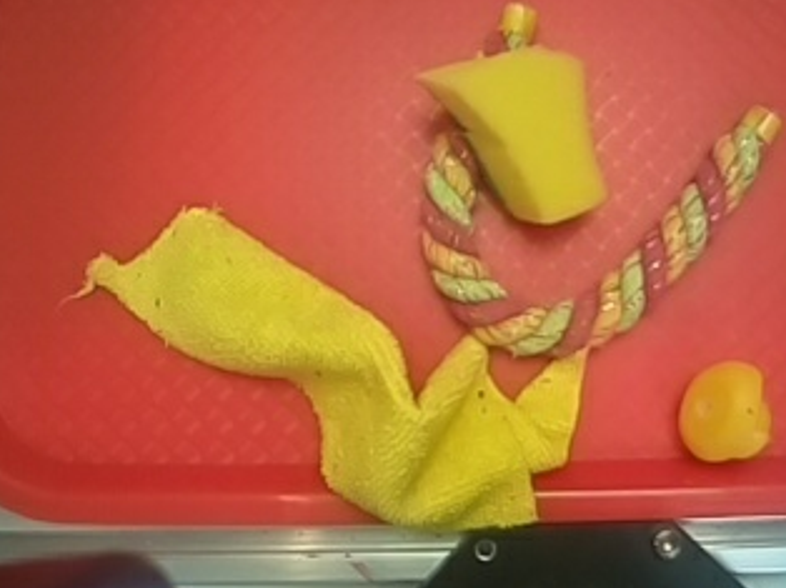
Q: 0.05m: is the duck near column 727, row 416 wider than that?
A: No
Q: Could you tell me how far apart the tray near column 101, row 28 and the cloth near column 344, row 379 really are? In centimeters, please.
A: Roughly 15.7cm
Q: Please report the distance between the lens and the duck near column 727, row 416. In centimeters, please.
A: Roughly 27.3cm
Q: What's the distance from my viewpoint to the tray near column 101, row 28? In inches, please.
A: Roughly 11.4in
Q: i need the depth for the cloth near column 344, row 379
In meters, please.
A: Roughly 0.259m
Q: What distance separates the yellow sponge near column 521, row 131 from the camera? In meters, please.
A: Roughly 0.250m
